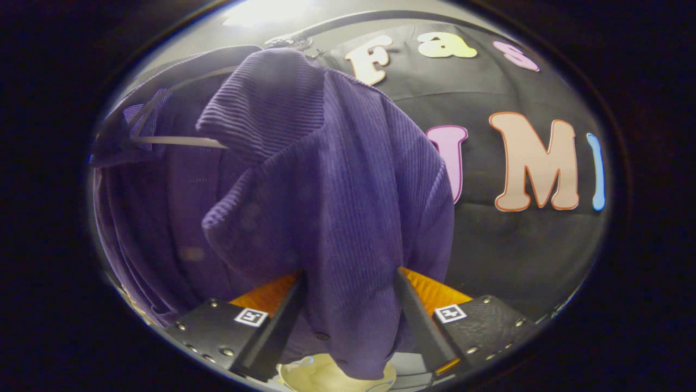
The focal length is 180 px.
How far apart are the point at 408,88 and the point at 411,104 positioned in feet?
0.27

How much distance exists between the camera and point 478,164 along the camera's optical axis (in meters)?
0.36

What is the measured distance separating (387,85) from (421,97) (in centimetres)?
15.8

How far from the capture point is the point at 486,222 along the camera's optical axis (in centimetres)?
36.0

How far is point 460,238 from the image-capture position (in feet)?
1.36

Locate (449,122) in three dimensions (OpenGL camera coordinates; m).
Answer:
(0.283, 0.253, -0.387)

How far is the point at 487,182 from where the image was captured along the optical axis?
0.35 m

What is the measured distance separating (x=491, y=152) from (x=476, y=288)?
459 millimetres

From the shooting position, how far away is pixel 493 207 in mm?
342

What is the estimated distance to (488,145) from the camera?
324mm

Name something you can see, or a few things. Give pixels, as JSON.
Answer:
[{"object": "sweater", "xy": [326, 191]}]

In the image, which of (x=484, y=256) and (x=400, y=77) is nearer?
(x=484, y=256)

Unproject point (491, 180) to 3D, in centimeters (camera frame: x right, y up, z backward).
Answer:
(36.4, 6.0, -33.7)

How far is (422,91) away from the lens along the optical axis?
0.42 meters

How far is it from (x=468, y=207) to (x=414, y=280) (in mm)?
398

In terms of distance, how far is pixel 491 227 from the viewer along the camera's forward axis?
0.35 meters

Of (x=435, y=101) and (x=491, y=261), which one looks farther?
(x=435, y=101)
